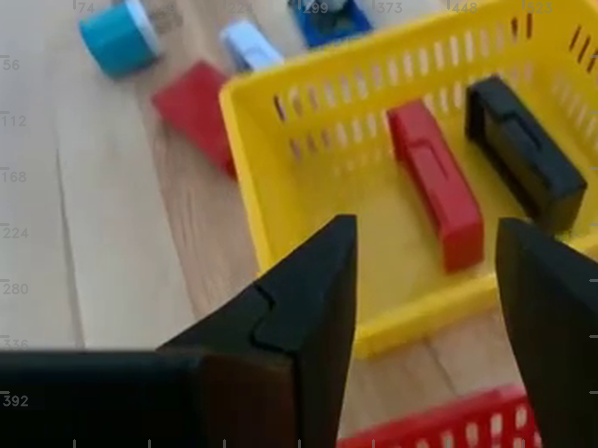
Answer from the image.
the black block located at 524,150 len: 3in
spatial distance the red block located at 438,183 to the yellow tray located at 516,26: 3in
